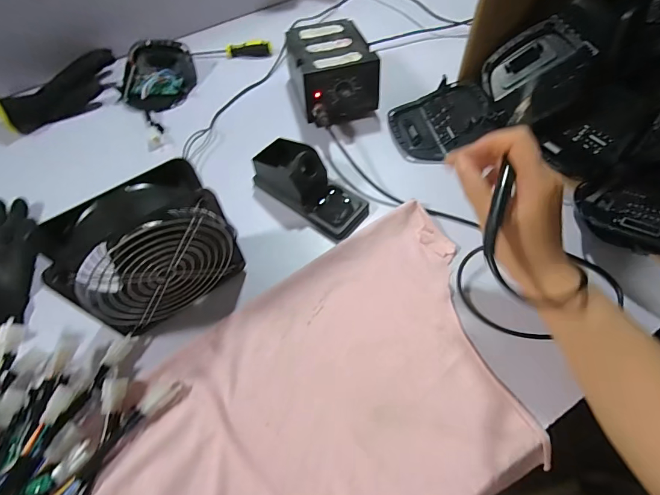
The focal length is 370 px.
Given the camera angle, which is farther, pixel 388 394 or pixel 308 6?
pixel 308 6

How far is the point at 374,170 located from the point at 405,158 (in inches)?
2.00

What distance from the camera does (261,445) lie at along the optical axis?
0.34 meters

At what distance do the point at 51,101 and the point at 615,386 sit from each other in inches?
32.37

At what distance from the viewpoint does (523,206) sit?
29.8 centimetres

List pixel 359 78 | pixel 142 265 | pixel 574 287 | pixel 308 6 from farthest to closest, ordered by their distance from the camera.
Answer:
pixel 308 6, pixel 359 78, pixel 142 265, pixel 574 287

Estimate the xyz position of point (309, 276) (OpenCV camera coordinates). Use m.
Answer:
(-0.024, 0.034, 0.437)

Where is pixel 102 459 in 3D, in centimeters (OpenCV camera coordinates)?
(-20.8, 19.4, 33.8)

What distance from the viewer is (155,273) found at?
0.35 metres

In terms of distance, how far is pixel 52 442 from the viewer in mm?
331

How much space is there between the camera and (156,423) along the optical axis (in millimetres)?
354

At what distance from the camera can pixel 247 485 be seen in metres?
0.33

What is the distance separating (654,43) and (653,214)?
0.22m

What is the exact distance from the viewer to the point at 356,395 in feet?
1.18

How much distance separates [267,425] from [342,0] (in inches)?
32.27

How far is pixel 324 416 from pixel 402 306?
14.2cm

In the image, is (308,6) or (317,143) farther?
(308,6)

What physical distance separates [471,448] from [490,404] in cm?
4.5

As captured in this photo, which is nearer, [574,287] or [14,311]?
[574,287]

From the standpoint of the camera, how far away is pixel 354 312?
1.343 feet

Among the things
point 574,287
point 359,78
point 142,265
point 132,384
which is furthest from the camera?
point 359,78

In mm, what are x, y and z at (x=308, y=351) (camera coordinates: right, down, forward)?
(-23, 110, 388)

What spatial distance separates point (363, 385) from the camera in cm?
36.5
